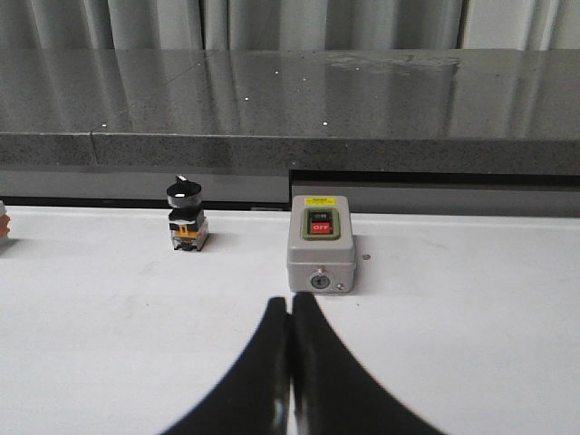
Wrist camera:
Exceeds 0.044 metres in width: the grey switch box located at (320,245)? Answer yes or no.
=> yes
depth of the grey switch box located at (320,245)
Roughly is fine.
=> The depth of the grey switch box located at (320,245) is 15 inches.
